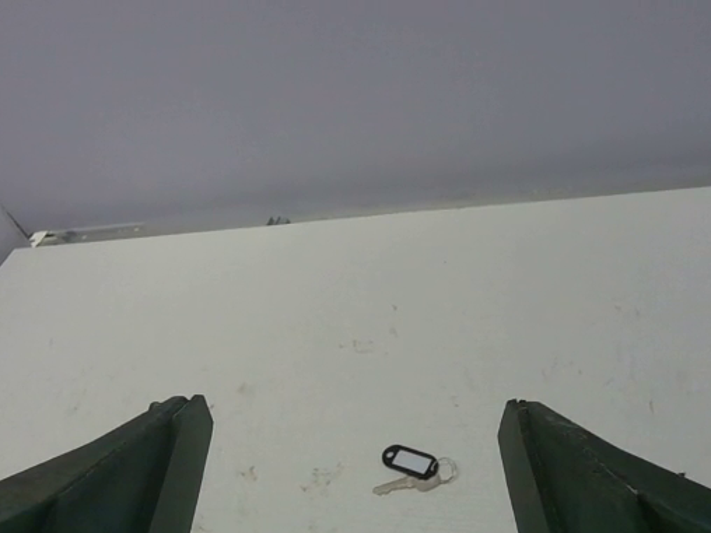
From the tips of the fingers, how far is it to the black tag @ 405,458? Tell me briefly.
roughly 352 mm
